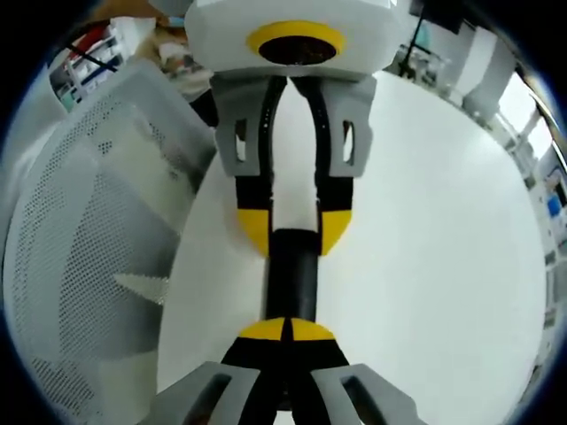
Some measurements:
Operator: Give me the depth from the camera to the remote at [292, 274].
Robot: 145mm.
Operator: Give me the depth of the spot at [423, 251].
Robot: 159mm.
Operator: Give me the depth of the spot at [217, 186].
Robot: 184mm.
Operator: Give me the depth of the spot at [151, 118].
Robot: 134mm.
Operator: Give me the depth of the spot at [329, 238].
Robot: 141mm.
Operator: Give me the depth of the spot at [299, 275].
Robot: 145mm.
